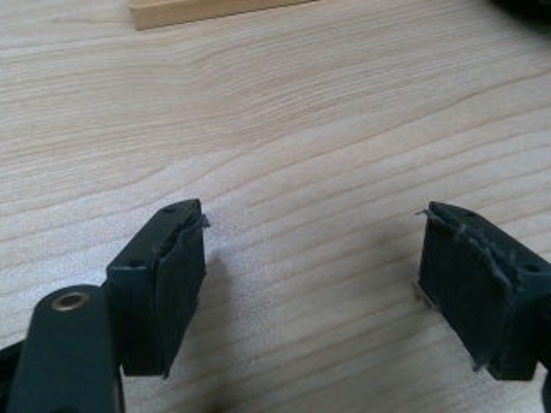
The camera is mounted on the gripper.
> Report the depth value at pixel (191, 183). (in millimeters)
123mm.
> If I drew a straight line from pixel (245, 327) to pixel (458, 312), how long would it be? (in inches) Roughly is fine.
2in.
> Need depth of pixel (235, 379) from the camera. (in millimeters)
94mm.
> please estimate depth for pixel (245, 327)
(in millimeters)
100mm.
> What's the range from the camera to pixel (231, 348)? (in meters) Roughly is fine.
0.10m.
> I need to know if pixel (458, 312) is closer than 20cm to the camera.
Yes.
